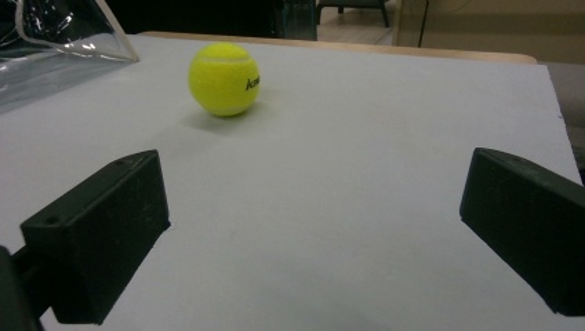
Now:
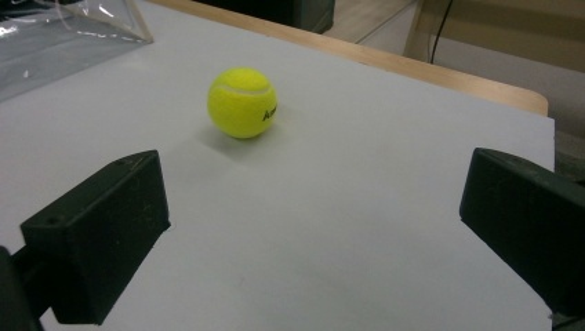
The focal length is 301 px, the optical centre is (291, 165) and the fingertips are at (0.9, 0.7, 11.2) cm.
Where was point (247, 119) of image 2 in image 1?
[229, 87]
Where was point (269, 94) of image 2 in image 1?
[250, 63]
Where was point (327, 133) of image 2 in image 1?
[316, 102]
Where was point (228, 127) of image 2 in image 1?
[211, 101]
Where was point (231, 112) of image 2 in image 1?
[211, 82]
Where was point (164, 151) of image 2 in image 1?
[152, 138]
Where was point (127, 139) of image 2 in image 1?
[117, 133]
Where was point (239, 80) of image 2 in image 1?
[217, 50]
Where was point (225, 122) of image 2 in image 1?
[207, 94]
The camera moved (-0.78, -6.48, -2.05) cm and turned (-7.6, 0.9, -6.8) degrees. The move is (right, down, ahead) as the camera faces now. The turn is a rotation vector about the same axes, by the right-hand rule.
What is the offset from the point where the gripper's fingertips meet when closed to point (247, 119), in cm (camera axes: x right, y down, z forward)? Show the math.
In image 1: (229, 87)
Lens distortion: small
With the camera's turn undone = (229, 87) rotated by (7.6, -0.9, 6.8) degrees = (234, 35)
Parallax in y = 35 - 119 = -84 px
Pixels from centre = 35 - 165 = -130 px
Depth = (focal length * move down - pixels from centre * move ahead) / parallax = (301 * (-6.48) - (-130) * (-2.05)) / (-84) = (-1950.48 - 266.5) / (-84) = -2216.98 / (-84) = 26.4 cm
Right of the camera = (x - centre x) * depth / focal length = (247 - 291) * 26.4 / 301 = -3.9 cm
Down from the camera = (y - centre y) * depth / focal length = (119 - 165) * 26.4 / 301 = -4.0 cm
From the fingertips = (right, down, depth) - fingertips = (-3.9, -4.0, 26.4) - (0.9, 0.7, 11.2) = (-4.8, -4.7, 15.2) cm
Would the fingertips close on that exact spot? no
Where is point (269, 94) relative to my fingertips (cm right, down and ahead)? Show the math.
In image 1: (250, 63)
Lens distortion: small
With the camera's turn undone = (250, 63) rotated by (7.6, -0.9, 6.8) degrees = (258, 11)
Parallax in y = 11 - 94 = -83 px
Pixels from centre = 11 - 165 = -154 px
Depth = (focal length * move down - pixels from centre * move ahead) / parallax = (301 * (-6.48) - (-154) * (-2.05)) / (-83) = (-1950.48 - 315.7) / (-83) = -2266.18 / (-83) = 27.3 cm
Right of the camera = (x - centre x) * depth / focal length = (269 - 291) * 27.3 / 301 = -2.0 cm
Down from the camera = (y - centre y) * depth / focal length = (94 - 165) * 27.3 / 301 = -6.4 cm
From the fingertips = (right, down, depth) - fingertips = (-2.0, -6.4, 27.3) - (0.9, 0.7, 11.2) = (-2.9, -7.1, 16.1) cm
Would the fingertips close on that exact spot? no
